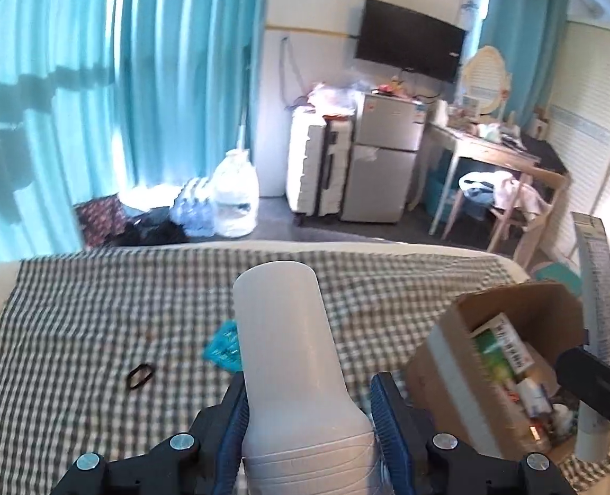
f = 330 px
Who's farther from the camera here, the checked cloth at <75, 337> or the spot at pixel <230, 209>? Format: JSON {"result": "spot at pixel <230, 209>"}
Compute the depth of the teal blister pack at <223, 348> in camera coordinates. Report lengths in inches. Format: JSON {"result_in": 16.9}
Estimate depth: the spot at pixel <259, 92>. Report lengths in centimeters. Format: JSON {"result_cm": 184.9}
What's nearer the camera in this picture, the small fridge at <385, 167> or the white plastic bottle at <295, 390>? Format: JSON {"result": "white plastic bottle"}
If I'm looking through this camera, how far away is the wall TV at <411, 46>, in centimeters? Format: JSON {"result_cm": 169.9}
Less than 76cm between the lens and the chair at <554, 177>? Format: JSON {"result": false}
